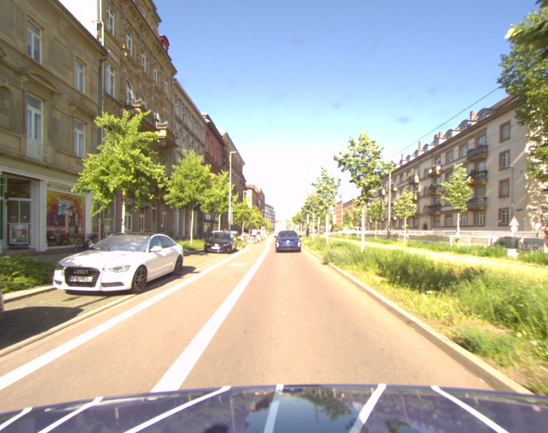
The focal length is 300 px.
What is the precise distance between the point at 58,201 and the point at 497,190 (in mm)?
41202

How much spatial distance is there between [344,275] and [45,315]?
7819 mm

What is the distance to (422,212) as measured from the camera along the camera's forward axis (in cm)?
5355

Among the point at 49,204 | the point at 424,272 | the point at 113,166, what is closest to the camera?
the point at 424,272

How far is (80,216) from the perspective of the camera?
1737cm

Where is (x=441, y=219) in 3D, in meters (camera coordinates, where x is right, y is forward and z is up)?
(26.22, 46.84, -0.58)

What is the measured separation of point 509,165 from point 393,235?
563 inches

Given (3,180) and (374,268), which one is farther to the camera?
(3,180)

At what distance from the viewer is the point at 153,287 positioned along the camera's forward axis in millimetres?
8703

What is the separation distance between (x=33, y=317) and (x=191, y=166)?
18115 millimetres

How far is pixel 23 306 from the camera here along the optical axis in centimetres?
644

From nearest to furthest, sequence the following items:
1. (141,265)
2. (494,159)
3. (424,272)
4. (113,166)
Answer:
(141,265), (424,272), (113,166), (494,159)

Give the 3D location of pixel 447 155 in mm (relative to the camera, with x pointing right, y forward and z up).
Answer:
(26380, 46012, 9089)

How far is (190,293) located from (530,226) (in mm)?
35686

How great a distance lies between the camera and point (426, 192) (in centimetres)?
5262

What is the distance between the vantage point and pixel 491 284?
6233 millimetres

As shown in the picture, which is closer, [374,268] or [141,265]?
[141,265]

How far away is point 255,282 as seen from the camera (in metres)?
9.66

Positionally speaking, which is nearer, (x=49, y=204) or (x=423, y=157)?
(x=49, y=204)

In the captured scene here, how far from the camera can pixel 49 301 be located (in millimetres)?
6905

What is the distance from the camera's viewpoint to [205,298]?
7392 mm

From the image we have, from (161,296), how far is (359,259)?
7.29 meters

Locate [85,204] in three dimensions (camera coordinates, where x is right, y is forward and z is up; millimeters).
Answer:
(-10936, 17809, 661)
